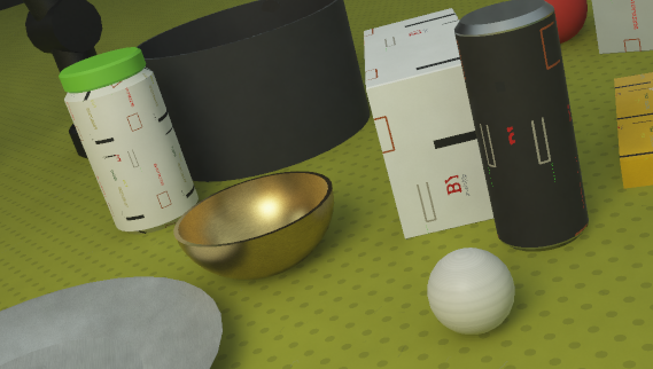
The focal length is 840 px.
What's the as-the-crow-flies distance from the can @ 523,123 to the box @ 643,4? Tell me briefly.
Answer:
Roughly 36.3 centimeters.
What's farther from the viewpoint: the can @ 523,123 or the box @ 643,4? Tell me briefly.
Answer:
The box is farther.
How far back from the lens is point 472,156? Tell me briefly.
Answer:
The camera is 51.1 centimeters from point 472,156.
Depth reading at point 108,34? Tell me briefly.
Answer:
It's roughly 181.9 centimeters from the lens.
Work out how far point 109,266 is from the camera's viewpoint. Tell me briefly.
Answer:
Roughly 62.6 centimeters.
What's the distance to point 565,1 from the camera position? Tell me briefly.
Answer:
That's 80.5 centimeters.
